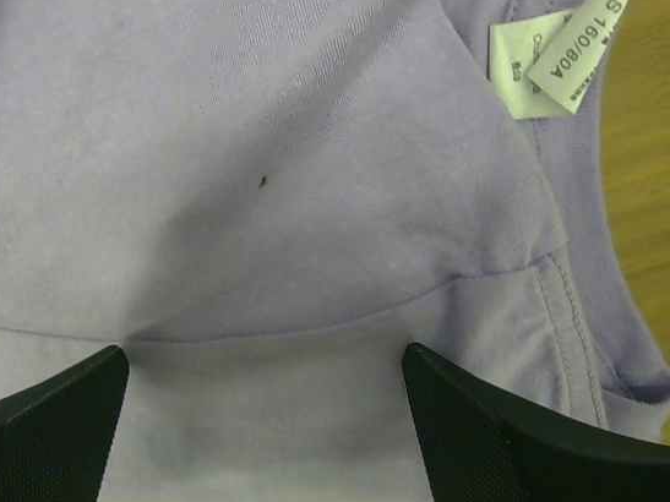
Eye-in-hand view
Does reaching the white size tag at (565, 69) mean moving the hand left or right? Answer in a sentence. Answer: The answer is right.
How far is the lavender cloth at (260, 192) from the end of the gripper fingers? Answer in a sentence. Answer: I estimate 5.0 centimetres.
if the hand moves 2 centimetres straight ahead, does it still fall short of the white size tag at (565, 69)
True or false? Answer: True
